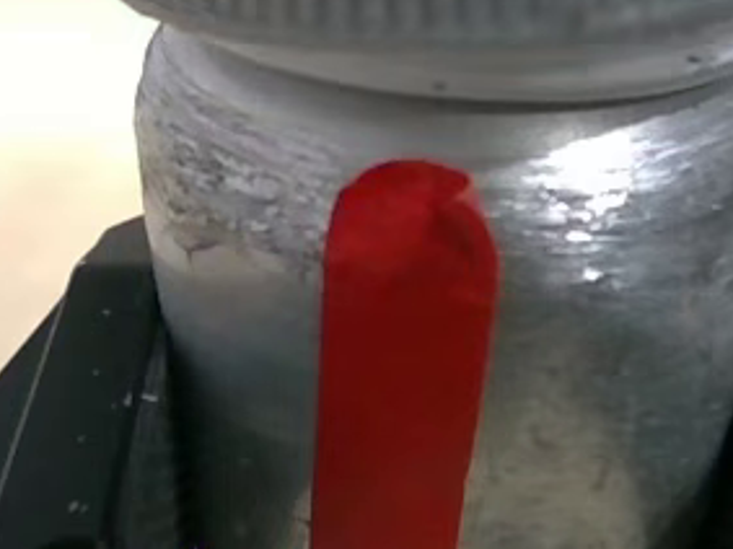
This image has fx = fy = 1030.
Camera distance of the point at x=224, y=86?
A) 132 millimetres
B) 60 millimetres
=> B)
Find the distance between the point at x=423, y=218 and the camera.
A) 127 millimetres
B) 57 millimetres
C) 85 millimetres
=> B)
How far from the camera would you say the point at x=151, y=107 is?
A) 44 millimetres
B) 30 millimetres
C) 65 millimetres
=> C)
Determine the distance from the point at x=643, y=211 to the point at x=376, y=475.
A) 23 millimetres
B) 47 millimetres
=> A)
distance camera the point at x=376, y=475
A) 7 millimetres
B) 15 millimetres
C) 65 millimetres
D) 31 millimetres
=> C)
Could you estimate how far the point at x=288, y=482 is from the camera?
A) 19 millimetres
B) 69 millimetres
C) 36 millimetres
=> B)
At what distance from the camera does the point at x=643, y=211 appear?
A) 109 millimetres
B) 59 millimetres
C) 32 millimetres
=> B)
